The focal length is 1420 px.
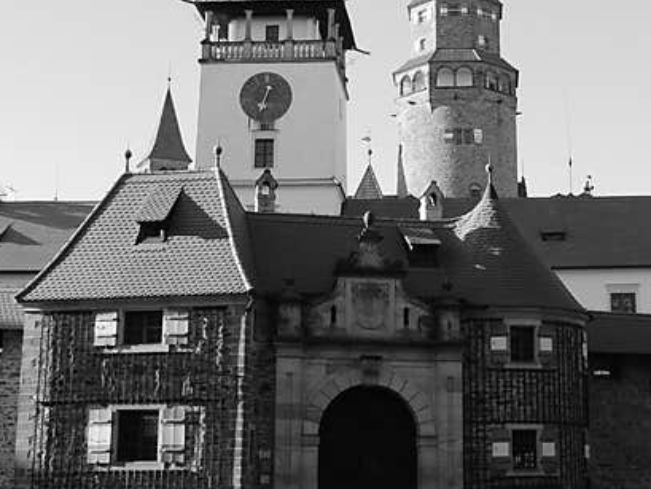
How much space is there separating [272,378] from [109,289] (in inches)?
165

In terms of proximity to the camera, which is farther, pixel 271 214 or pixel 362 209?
pixel 362 209

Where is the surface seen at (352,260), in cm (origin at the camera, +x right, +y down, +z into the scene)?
(61, 35, 3163)

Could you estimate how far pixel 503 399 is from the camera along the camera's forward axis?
31406mm

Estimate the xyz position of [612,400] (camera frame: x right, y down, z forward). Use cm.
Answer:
(713, 390, 3510)

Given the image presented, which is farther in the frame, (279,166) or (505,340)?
(279,166)

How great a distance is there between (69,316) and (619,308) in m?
27.7

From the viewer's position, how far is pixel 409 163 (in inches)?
2869

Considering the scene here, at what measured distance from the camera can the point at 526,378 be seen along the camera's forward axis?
31704 millimetres

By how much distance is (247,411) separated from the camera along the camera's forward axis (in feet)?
99.5

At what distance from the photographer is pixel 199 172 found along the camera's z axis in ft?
113

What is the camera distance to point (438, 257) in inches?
1317

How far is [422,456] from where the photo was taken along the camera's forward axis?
30.9 m

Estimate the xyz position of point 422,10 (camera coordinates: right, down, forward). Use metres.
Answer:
(5.09, -12.33, 74.01)

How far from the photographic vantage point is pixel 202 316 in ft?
102

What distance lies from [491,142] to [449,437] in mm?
41183

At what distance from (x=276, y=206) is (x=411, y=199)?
6147mm

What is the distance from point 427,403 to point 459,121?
41.2 m

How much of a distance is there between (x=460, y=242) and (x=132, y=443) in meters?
8.95

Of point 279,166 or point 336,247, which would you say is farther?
point 279,166

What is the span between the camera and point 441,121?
2801 inches
